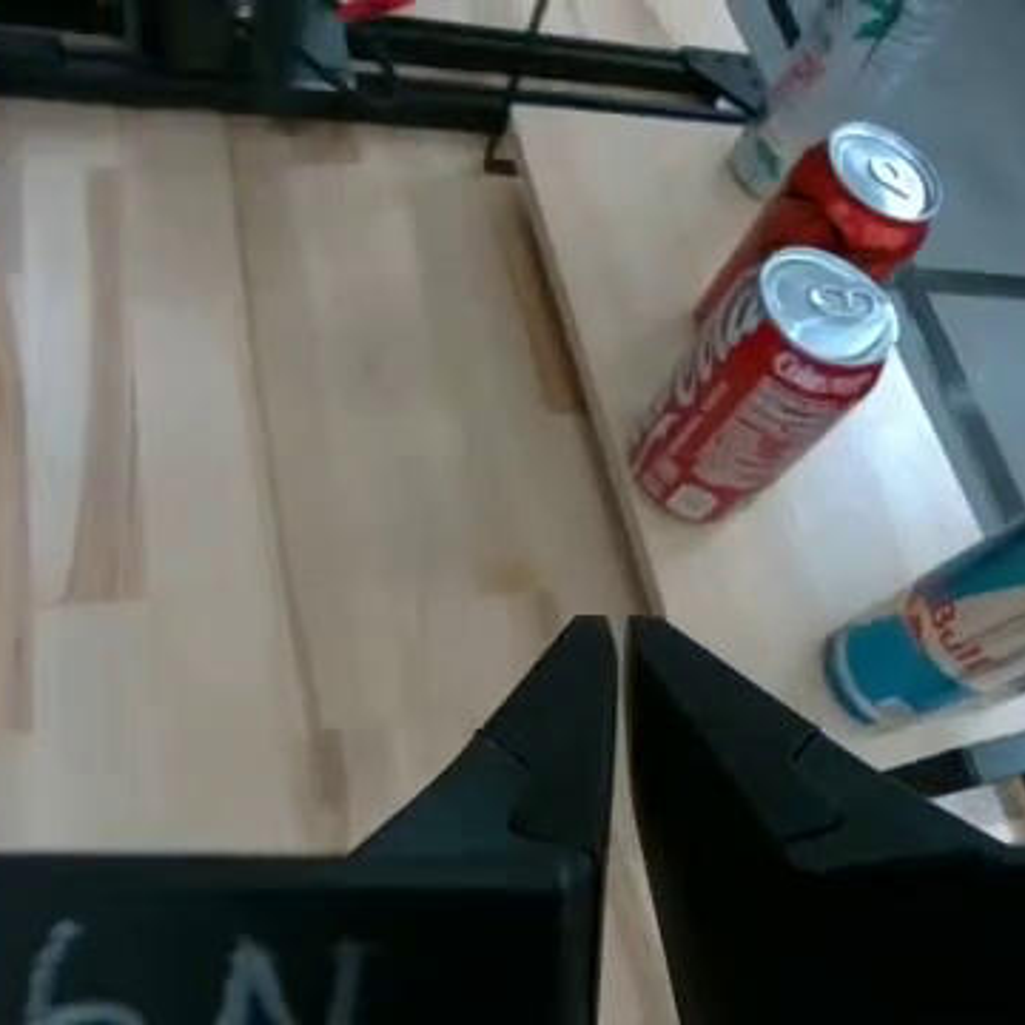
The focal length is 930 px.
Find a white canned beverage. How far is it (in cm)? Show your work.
Pixel: (852, 81)
Edge pixels: (792, 50), (874, 112)
Apparent size = √((874 - 792)² + (112 - 50)²) = 103 px
Actual size ≈ 5.4 cm
Depth = focal length · actual size / apparent size = 930 · 5.4 / 103 = 48.8 cm
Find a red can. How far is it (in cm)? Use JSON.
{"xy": [784, 365], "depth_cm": 32.8}
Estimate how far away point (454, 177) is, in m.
0.541
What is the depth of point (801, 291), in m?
0.336
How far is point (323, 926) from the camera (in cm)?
3.4
